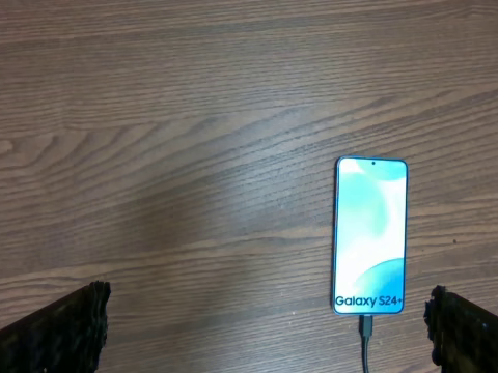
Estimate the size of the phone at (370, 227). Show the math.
Real size ≈ 15.6 cm
Endpoints: (368, 314), (372, 158)
Apparent size = √((372 - 368)² + (314 - 158)²) = 156 px
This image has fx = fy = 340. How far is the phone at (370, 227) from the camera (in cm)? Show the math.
Depth = focal length × real size / apparent size = 340 × 15.6 / 156 = 34.0 cm
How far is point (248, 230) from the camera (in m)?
0.330
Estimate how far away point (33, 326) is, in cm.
6.7
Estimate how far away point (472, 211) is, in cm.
36.5
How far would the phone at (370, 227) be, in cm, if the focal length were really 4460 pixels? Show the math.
Depth = focal length × real size / apparent size = 4460 × 15.6 / 156 = 446.0 cm
